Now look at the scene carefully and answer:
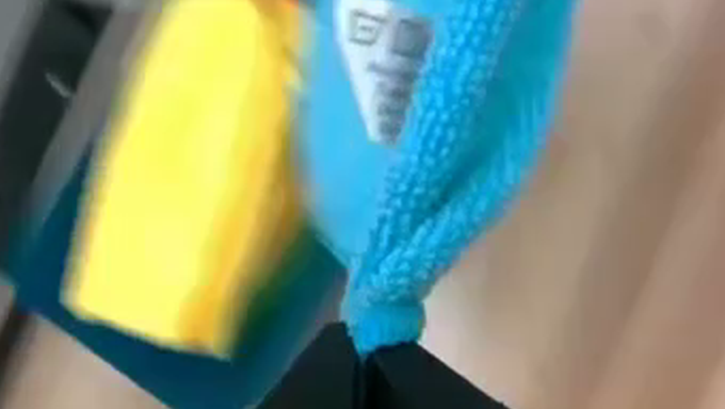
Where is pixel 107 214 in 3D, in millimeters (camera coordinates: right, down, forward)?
(-150, 6, 392)

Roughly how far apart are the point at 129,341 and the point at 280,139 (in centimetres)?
14.7

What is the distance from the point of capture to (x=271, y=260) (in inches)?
16.03

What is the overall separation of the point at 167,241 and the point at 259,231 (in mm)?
52

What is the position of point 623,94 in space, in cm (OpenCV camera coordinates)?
(14.8, -6.2, 41.6)

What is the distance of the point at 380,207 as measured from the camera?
103mm

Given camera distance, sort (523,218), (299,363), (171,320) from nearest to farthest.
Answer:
(299,363) → (171,320) → (523,218)

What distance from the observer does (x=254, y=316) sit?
412mm

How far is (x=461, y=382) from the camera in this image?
0.082 metres

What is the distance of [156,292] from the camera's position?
0.372 metres

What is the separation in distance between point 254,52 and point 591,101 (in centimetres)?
19.7

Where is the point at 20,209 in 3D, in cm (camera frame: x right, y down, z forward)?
(-42.8, 0.6, 82.1)

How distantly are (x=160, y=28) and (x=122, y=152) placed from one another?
0.076 metres

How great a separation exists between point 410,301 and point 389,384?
2.1cm

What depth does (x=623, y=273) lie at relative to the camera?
1.288ft

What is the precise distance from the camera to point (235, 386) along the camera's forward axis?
0.388m

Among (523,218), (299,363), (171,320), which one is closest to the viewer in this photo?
(299,363)

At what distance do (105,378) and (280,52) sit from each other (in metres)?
0.248

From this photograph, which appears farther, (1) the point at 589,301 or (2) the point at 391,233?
(1) the point at 589,301

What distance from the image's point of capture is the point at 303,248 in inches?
16.74

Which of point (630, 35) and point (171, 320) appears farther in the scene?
point (630, 35)

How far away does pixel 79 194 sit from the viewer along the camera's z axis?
41.7 cm

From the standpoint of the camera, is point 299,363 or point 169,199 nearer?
point 299,363
